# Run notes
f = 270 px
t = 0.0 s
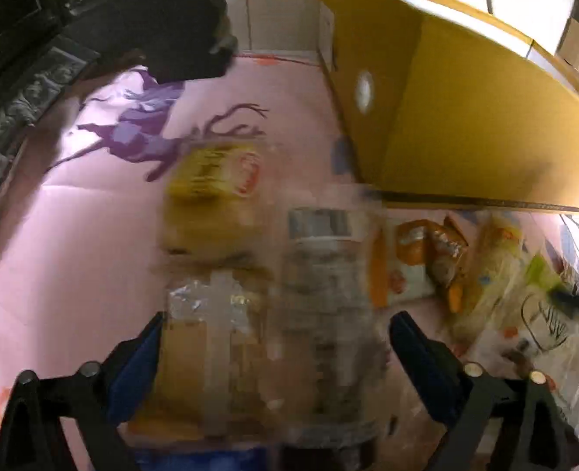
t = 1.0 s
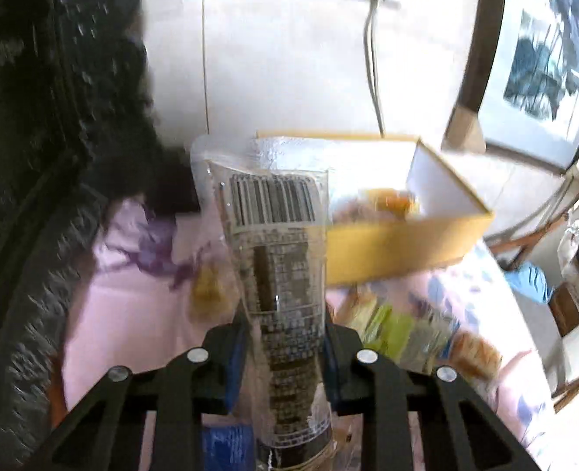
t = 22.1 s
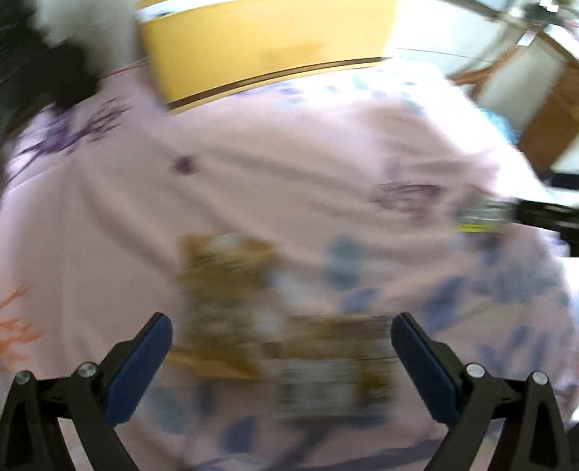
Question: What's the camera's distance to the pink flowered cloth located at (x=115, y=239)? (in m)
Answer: 0.192 m

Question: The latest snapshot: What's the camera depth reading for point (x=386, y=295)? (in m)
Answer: 0.189 m

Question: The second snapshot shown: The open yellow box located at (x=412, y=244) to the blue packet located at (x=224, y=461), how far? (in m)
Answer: 0.318 m

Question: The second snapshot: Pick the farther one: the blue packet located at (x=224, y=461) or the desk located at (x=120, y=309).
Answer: the desk

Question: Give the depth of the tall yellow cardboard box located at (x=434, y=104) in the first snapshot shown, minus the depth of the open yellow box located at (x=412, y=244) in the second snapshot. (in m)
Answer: -0.216 m

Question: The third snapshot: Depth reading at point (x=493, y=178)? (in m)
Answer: 0.262 m

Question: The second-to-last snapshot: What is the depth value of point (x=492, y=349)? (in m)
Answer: 0.265 m

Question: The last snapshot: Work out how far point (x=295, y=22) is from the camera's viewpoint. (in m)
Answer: 0.241 m

